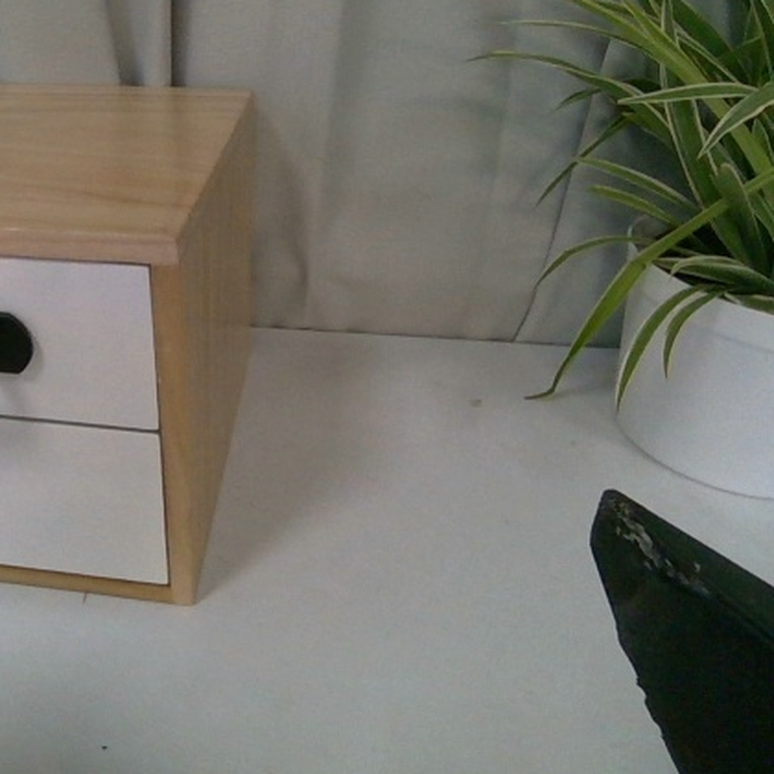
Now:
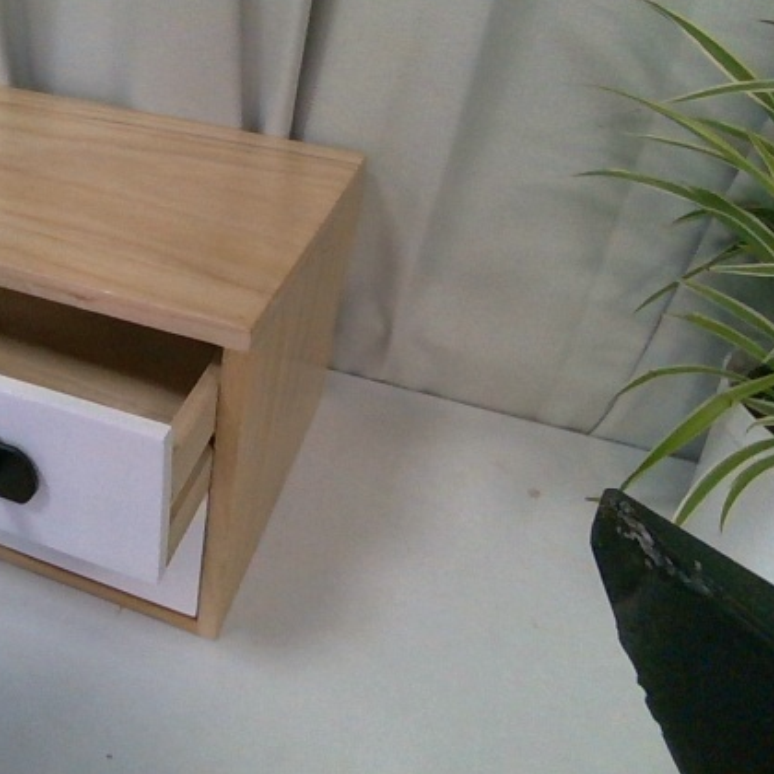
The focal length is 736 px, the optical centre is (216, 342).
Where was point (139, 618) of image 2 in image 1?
[106, 601]
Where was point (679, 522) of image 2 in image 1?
[623, 385]
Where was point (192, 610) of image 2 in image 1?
[163, 577]
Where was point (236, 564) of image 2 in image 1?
[200, 520]
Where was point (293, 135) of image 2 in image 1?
[175, 82]
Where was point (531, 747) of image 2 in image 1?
[531, 636]
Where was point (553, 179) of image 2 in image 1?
[438, 88]
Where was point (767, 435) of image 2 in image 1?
[682, 286]
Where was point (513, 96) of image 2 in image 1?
[385, 9]
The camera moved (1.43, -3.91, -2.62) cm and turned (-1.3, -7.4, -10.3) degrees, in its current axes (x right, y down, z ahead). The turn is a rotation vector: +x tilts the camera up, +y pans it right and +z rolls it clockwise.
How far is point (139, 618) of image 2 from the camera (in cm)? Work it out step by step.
In image 1: (106, 601)
Lens distortion: small
With the camera's turn undone = (106, 601) rotated by (1.3, 7.4, 10.3) degrees = (160, 564)
Shift in y = 564 - 618 = -54 px
Pixels from centre = 564 - 342 = 222 px
Depth = (focal length * move down - pixels from centre * move ahead) / shift = (736 * (-3.91) - 222 * (-2.62)) / (-54) = (-2877.76 - (-581.64)) / (-54) = -2296.12 / (-54) = 42.5 cm
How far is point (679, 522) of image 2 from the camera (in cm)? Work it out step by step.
In image 1: (623, 385)
Lens distortion: small
With the camera's turn undone = (623, 385) rotated by (1.3, 7.4, 10.3) degrees = (741, 458)
Shift in y = 458 - 522 = -64 px
Pixels from centre = 458 - 342 = 116 px
Depth = (focal length * move down - pixels from centre * move ahead) / shift = (736 * (-3.91) - 116 * (-2.62)) / (-64) = (-2877.76 - (-303.92)) / (-64) = -2573.84 / (-64) = 40.2 cm
